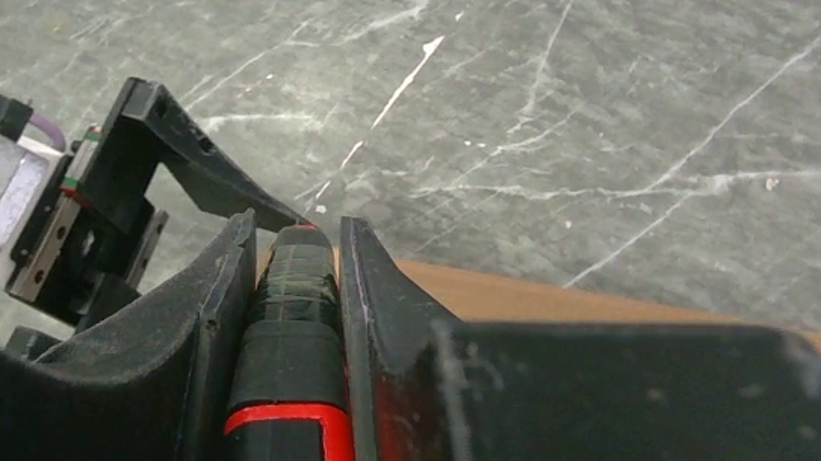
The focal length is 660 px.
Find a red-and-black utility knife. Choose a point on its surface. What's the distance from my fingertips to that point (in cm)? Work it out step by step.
Where the fingertips would meet: at (304, 230), depth ≈ 14.9 cm
Red-and-black utility knife: at (288, 430), depth ≈ 8.6 cm
Ahead = object depth - fingertip depth = 8.6 - 14.9 = -6.3 cm
Right of the fingertips ≈ 0.0 cm
Down from the fingertips ≈ 1.8 cm
Distance = sqrt(ahead^2 + right^2 + down^2) = sqrt((-6.3)^2 + 0.0^2 + 1.8^2) = 6.6 cm
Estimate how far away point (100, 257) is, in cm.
30.5
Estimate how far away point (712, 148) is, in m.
0.467
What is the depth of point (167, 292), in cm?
9.8
